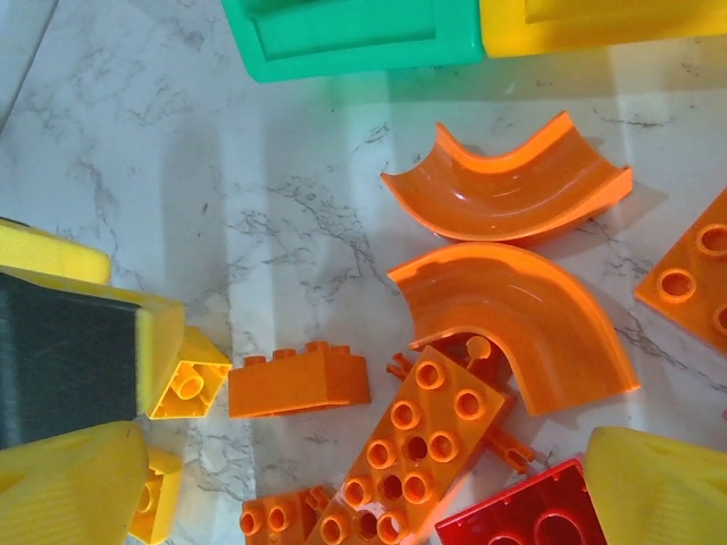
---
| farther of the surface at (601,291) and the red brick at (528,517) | the surface at (601,291) |
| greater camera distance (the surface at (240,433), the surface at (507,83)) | the surface at (240,433) |
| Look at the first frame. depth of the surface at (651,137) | 0.150 meters |
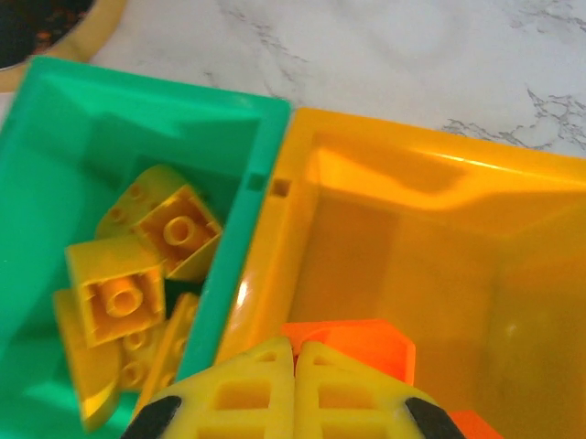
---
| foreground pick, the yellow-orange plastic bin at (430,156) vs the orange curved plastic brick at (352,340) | the orange curved plastic brick |
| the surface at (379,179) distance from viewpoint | 0.161 meters |
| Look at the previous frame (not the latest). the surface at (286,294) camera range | 0.217 meters |
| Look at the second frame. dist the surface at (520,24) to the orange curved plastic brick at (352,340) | 0.231 meters |
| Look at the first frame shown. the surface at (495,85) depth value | 0.185 meters |
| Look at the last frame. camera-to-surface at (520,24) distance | 0.219 meters |
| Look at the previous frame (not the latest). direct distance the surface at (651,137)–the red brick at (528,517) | 0.128 meters |
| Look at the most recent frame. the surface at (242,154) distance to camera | 0.175 meters |
